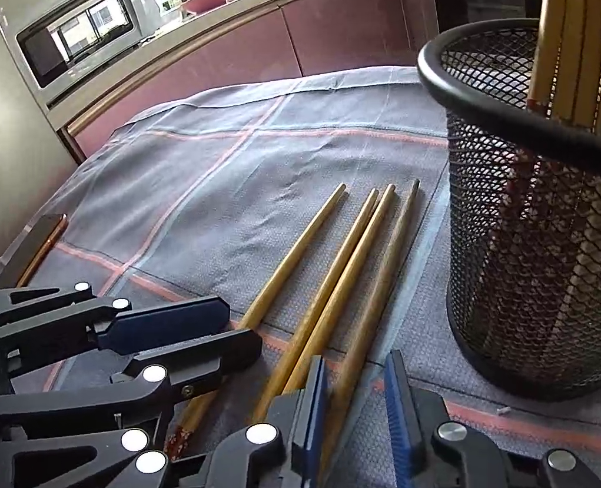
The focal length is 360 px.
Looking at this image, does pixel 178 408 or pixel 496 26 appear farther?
pixel 178 408

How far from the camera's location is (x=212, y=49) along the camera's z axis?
784 mm

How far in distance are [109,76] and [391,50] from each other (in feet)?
4.85

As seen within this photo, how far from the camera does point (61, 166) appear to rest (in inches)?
19.49

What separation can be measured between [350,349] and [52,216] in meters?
0.35

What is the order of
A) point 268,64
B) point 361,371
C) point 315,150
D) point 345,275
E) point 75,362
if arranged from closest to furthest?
point 361,371
point 345,275
point 75,362
point 315,150
point 268,64

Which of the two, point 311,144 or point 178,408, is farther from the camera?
point 311,144

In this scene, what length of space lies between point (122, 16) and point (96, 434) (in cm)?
96.0

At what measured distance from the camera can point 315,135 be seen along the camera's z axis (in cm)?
24.8

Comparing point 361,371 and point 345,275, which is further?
point 345,275

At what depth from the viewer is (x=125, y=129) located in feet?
1.43

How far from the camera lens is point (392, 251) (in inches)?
6.06

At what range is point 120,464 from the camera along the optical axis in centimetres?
6.7

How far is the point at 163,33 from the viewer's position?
2.172 feet

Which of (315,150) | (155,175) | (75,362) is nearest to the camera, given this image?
(75,362)

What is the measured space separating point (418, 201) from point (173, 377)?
13.7cm

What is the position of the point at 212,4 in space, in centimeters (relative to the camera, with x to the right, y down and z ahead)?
(-30.1, -74.8, 92.8)

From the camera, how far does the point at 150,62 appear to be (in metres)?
0.66

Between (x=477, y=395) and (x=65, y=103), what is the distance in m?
0.74

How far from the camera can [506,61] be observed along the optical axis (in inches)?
3.38

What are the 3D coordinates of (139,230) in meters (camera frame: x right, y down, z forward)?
(-0.115, -0.011, 0.241)

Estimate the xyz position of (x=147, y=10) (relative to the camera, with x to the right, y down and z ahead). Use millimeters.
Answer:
(-436, -633, 769)

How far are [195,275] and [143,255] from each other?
55mm
